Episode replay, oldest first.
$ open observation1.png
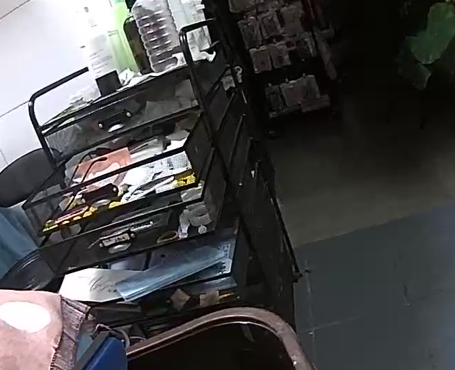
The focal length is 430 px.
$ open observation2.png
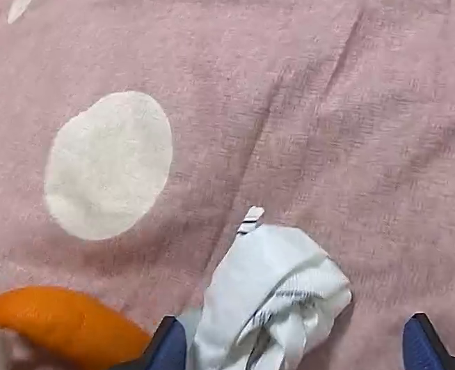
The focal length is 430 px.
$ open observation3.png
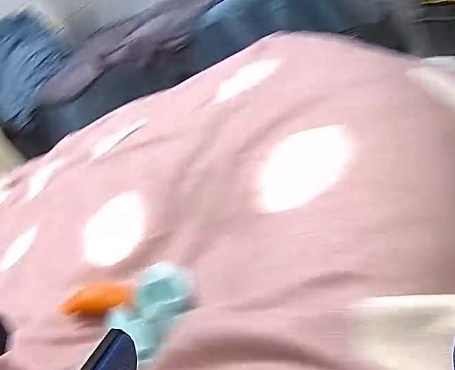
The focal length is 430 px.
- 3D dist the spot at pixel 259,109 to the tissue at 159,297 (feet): 0.6
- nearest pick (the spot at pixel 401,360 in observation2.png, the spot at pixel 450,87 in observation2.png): spot at pixel 401,360 in observation2.png
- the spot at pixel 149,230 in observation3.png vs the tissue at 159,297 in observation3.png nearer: tissue at 159,297 in observation3.png
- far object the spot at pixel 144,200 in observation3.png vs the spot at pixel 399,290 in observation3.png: spot at pixel 144,200 in observation3.png
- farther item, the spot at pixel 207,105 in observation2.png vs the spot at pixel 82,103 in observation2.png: spot at pixel 82,103 in observation2.png
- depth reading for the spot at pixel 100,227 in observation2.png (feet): 0.6
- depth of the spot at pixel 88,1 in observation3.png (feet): 8.0
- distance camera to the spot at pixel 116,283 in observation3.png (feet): 1.2
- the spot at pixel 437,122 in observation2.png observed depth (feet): 0.4
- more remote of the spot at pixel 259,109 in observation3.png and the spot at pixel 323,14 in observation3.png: spot at pixel 323,14 in observation3.png
